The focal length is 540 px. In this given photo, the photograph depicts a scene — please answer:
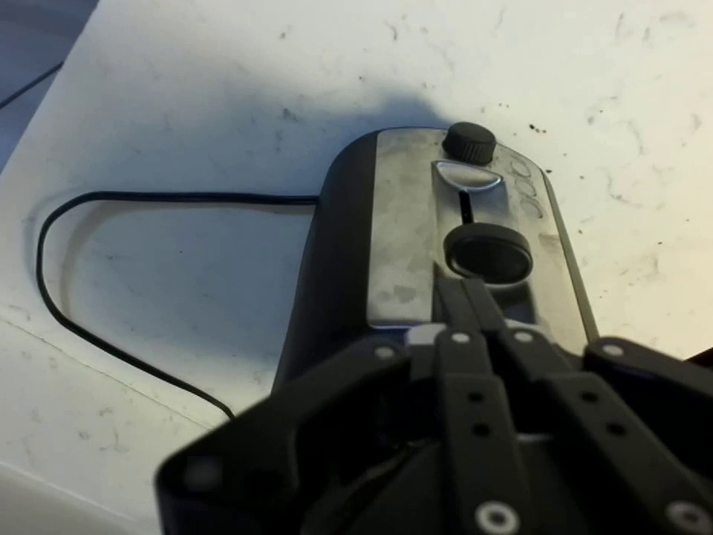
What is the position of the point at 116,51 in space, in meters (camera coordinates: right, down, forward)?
(-0.142, -0.128, 0.325)

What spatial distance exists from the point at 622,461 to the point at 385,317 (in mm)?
125

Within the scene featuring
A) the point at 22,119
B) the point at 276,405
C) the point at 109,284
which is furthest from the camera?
the point at 22,119

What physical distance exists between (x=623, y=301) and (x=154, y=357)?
393 millimetres

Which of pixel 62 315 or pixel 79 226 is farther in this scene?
pixel 62 315

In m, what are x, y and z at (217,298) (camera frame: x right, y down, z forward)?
(-0.112, 0.025, 0.440)

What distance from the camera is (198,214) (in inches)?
15.36

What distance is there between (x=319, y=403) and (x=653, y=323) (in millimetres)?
388

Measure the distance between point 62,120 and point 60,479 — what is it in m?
0.284

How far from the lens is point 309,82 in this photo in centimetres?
32.3

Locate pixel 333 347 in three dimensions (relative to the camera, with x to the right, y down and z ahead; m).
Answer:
(-0.009, 0.030, 0.203)

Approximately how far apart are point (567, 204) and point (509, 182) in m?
0.092

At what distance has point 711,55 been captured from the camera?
29.2cm

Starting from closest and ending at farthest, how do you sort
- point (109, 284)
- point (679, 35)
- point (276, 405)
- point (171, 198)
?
1. point (276, 405)
2. point (679, 35)
3. point (171, 198)
4. point (109, 284)

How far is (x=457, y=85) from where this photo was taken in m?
0.314

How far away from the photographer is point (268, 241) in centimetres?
39.9

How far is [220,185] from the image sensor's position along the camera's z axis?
1.222 feet

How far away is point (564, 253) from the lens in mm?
251

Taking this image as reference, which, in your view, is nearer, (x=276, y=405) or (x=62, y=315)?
(x=276, y=405)

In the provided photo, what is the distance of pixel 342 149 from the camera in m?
0.346

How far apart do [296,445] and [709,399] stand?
7.8cm

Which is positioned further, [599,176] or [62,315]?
[62,315]

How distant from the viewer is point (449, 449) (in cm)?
8.3
